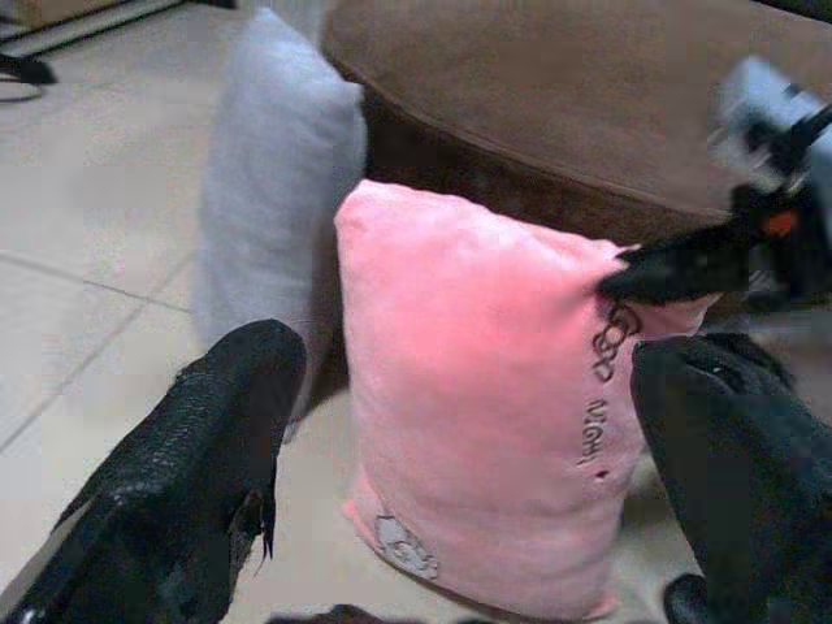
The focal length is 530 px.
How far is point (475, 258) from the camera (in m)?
0.38
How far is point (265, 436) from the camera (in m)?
0.08
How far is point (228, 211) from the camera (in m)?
0.49
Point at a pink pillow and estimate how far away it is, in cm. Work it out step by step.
Pixel: (501, 442)
Endpoints: (349, 361), (640, 452)
Apparent size = sqrt((640 - 349)**2 + (452 - 361)**2) = 305 px
True size ~ 25.1 cm
Depth = focal length * true size / apparent size = 530 * 25.1 / 305 = 43.6 cm
